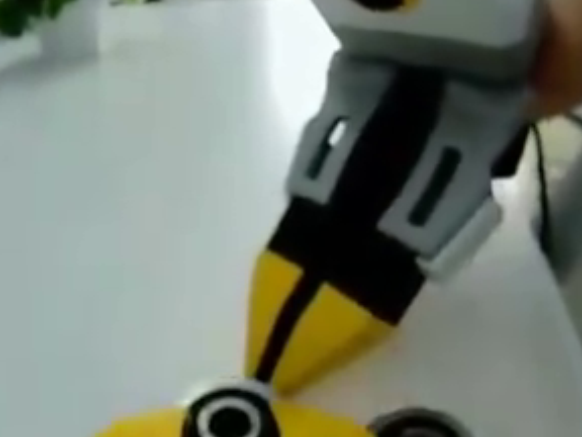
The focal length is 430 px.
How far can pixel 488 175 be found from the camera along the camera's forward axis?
118 mm

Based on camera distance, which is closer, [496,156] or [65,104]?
[496,156]

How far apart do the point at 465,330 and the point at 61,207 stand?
24.5 centimetres

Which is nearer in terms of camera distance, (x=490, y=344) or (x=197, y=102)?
(x=490, y=344)

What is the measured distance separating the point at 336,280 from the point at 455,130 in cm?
6.0

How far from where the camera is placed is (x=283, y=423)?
0.336ft

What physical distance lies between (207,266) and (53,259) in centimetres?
8.6

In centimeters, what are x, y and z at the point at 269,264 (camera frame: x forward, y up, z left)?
(14.8, -1.6, 0.7)

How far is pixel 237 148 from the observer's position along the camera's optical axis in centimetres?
33.0

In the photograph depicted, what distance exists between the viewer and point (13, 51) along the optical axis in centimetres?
81.5

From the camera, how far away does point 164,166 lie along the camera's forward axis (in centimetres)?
30.1

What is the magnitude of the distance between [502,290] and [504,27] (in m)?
0.145

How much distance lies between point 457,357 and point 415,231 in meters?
0.078

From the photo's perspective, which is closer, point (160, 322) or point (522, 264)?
point (160, 322)

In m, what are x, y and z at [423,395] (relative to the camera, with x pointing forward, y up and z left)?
(0.152, -0.067, -0.053)

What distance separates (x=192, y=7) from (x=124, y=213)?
1.323 meters

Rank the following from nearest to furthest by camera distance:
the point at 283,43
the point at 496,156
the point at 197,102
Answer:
1. the point at 496,156
2. the point at 197,102
3. the point at 283,43

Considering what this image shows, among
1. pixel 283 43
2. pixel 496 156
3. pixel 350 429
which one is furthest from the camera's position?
pixel 283 43

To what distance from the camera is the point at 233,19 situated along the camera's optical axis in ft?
3.352

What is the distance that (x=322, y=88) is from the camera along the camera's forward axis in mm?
479

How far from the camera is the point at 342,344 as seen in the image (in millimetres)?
124

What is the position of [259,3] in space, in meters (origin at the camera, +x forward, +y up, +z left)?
(1.401, 0.767, 0.090)

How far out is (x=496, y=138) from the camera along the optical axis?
11.9cm
